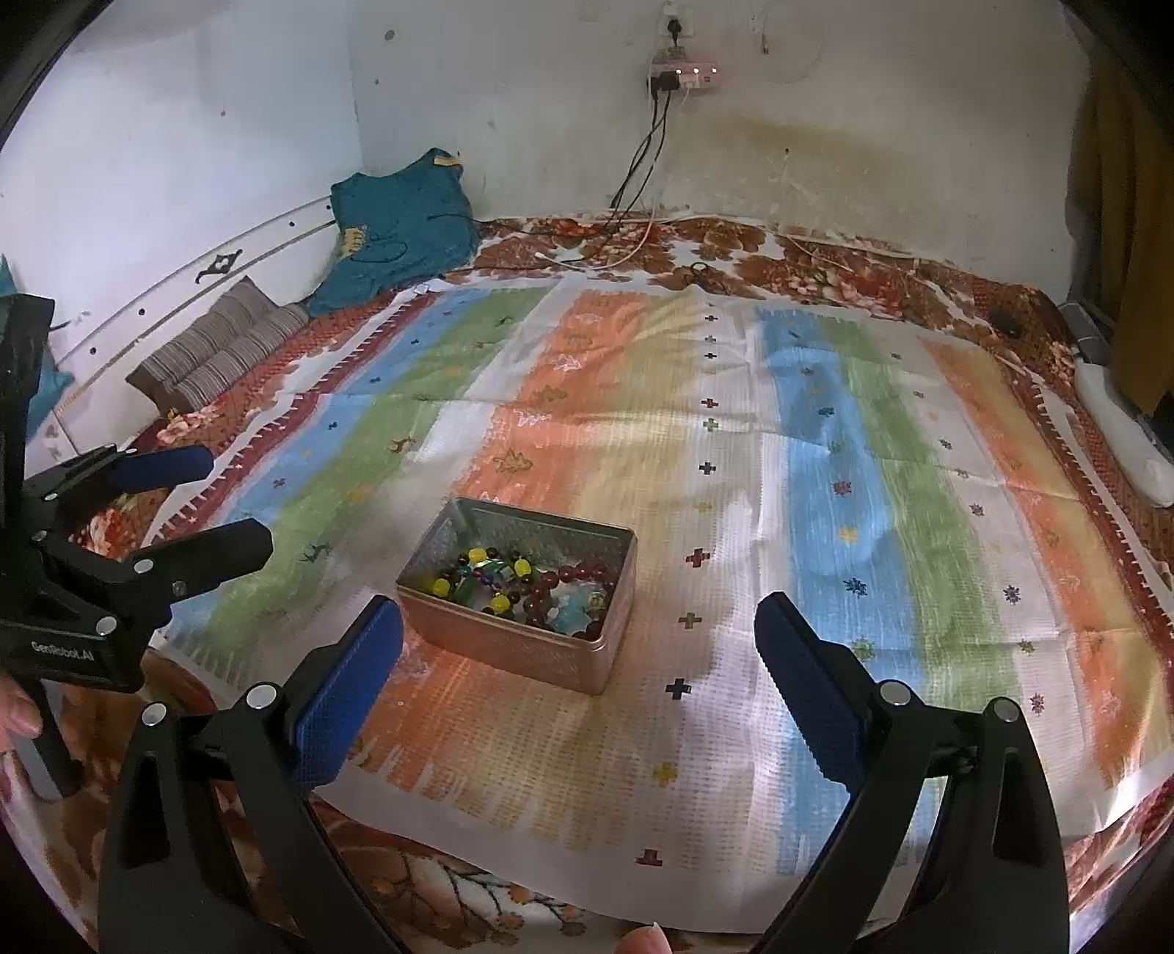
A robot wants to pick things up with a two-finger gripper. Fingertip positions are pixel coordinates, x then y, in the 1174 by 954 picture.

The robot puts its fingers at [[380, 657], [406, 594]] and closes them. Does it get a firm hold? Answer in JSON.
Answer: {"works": false, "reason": "finger_hits_object"}

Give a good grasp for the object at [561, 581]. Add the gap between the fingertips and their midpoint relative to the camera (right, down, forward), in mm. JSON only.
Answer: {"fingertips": [[470, 671], [516, 611]], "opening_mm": 51, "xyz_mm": [-59, 102, 270]}

